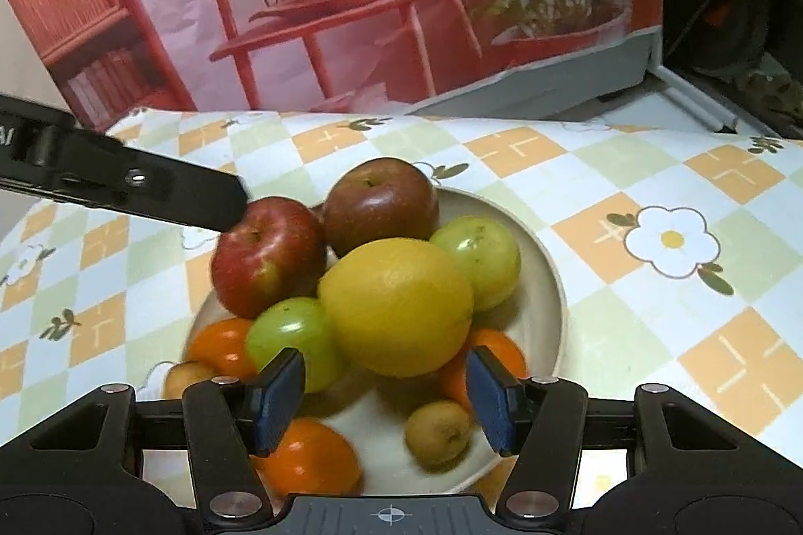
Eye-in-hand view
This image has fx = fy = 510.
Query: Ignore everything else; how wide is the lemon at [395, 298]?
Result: 0.057 meters.
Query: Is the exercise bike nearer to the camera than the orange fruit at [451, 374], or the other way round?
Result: The orange fruit.
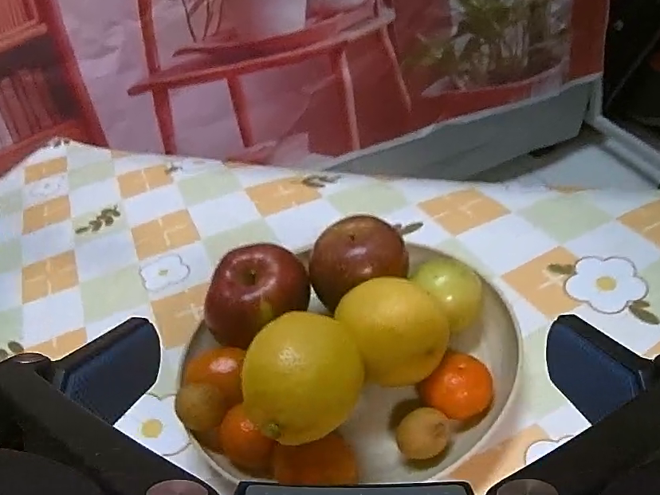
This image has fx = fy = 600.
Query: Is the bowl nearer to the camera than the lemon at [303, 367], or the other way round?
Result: The lemon.
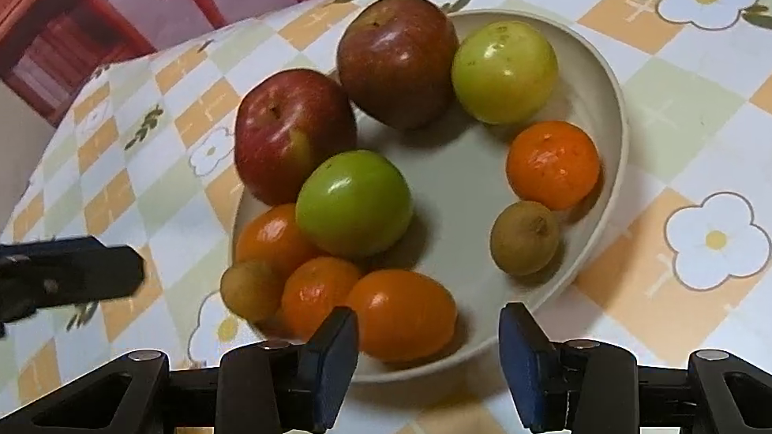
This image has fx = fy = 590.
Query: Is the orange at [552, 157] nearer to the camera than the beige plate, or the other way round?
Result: The orange.
